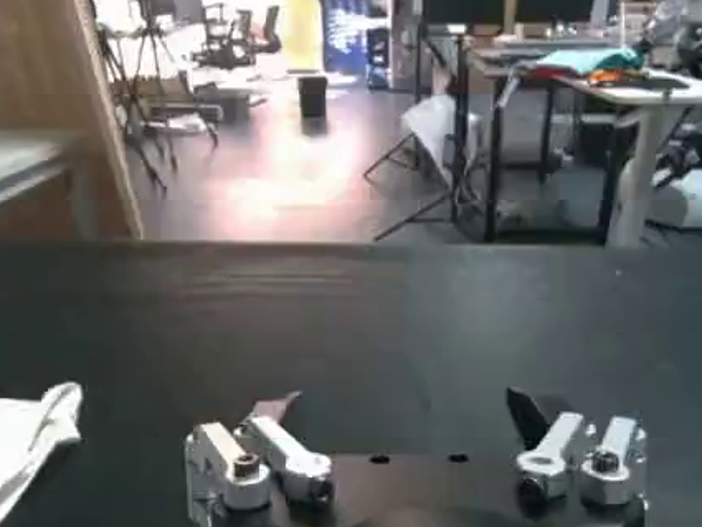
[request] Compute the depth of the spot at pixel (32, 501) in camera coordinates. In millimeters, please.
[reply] Estimated at 303mm.
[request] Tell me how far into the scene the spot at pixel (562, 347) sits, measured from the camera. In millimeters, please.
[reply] Maybe 401mm.
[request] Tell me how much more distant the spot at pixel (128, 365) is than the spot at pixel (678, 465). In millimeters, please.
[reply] Roughly 118mm farther from the camera.
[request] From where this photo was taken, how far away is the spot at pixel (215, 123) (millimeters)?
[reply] It's about 5135mm away.
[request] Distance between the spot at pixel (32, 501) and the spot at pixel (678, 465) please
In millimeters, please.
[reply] Just about 365mm.
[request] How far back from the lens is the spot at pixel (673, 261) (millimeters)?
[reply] About 511mm.
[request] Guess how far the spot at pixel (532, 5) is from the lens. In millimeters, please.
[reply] Maybe 3669mm.
